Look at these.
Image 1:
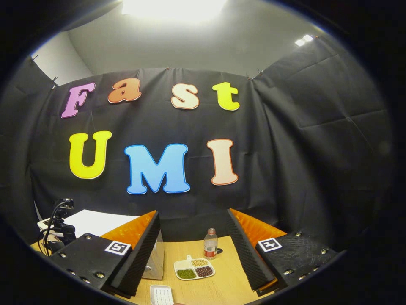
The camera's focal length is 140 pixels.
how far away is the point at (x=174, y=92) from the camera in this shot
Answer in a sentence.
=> The point at (x=174, y=92) lies at roughly 795 millimetres from the camera.
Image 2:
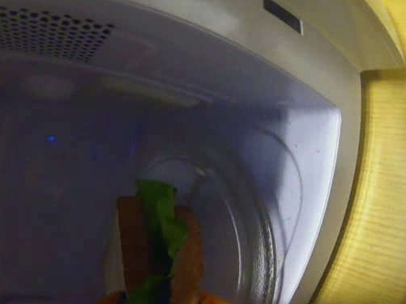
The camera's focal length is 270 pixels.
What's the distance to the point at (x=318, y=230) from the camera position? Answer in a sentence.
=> In this image, the depth of the point at (x=318, y=230) is roughly 128 millimetres.
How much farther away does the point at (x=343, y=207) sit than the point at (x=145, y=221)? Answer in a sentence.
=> Subtracting the depth of the point at (x=145, y=221) from that of the point at (x=343, y=207) gives 28 millimetres.
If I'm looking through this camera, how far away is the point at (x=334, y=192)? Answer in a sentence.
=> The point at (x=334, y=192) is at a depth of 131 millimetres.
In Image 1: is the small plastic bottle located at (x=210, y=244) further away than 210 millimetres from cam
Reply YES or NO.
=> YES.
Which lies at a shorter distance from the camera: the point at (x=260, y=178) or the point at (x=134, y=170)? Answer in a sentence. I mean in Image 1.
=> Of the point at (x=134, y=170) and the point at (x=260, y=178), the one nearer the lens is the point at (x=134, y=170).
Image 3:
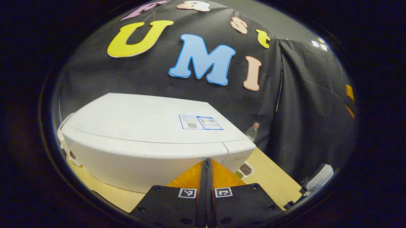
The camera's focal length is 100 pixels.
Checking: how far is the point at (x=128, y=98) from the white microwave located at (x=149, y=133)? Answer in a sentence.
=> As the crow flies, the point at (x=128, y=98) to the white microwave located at (x=149, y=133) is 214 millimetres.
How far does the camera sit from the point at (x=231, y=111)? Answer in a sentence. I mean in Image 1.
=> The point at (x=231, y=111) is at a depth of 873 millimetres.
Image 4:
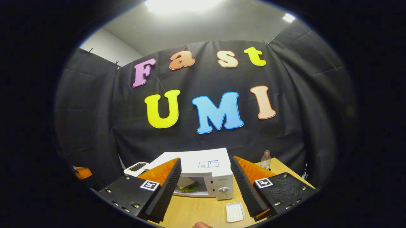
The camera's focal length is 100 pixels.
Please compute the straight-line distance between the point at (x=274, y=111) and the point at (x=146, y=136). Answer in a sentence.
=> Measured point to point, the point at (x=274, y=111) and the point at (x=146, y=136) are 1060 millimetres apart.
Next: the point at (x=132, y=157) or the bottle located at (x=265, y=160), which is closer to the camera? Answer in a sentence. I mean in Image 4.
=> Comparing the point at (x=132, y=157) and the bottle located at (x=265, y=160), the smaller distance from the camera belongs to the bottle located at (x=265, y=160).
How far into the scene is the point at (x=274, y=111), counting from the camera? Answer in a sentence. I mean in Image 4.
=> The camera is separated from the point at (x=274, y=111) by 670 millimetres.
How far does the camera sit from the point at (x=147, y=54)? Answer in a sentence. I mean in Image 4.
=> Looking through the camera, the point at (x=147, y=54) is about 1648 millimetres away.
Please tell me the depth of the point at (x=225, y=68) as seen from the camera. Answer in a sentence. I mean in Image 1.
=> Measured from the camera, the point at (x=225, y=68) is 1502 millimetres away.
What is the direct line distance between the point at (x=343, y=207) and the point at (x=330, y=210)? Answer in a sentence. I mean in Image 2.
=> The Euclidean distance from the point at (x=343, y=207) to the point at (x=330, y=210) measures 17 millimetres.
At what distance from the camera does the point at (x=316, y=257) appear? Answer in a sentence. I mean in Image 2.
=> The z-distance from the camera to the point at (x=316, y=257) is 132 millimetres.
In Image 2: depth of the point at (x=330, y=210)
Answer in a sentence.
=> In camera coordinates, the point at (x=330, y=210) has a depth of 131 millimetres.
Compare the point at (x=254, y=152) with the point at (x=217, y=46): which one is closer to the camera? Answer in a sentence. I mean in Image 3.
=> Of the point at (x=254, y=152) and the point at (x=217, y=46), the lower depth value goes to the point at (x=217, y=46).
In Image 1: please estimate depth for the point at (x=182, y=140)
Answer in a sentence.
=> The camera sees the point at (x=182, y=140) at a depth of 746 millimetres.
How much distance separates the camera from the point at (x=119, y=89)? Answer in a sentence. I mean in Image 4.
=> The distance between the lens and the point at (x=119, y=89) is 768 millimetres.
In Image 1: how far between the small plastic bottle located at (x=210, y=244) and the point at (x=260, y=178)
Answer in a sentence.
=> The vector from the small plastic bottle located at (x=210, y=244) to the point at (x=260, y=178) has a length of 531 millimetres.
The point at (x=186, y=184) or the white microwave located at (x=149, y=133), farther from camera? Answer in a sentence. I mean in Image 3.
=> Comparing the point at (x=186, y=184) with the white microwave located at (x=149, y=133), the object at greater depth is the white microwave located at (x=149, y=133).
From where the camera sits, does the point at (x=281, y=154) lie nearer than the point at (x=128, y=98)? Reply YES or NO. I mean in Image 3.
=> NO.
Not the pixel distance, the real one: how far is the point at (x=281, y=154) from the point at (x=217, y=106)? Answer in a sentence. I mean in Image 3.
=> distance from the point at (x=281, y=154) to the point at (x=217, y=106) is roughly 810 millimetres
